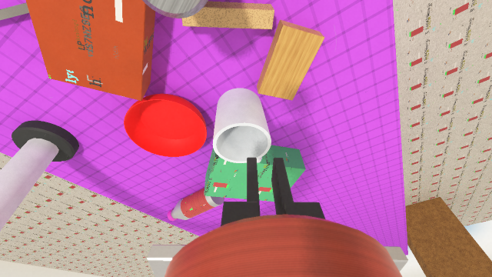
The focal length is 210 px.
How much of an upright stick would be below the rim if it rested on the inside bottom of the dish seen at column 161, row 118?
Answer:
3.3 cm
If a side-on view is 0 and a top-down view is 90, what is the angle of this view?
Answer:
44 deg
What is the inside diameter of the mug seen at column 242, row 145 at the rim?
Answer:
7.5 cm
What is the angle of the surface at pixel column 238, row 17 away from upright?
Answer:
90 deg
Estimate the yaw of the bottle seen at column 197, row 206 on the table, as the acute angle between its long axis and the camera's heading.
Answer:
57 deg
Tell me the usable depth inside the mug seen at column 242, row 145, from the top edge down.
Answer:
8.6 cm
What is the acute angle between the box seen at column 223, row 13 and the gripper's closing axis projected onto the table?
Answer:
3 deg
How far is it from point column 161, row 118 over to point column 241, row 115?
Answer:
16.7 cm
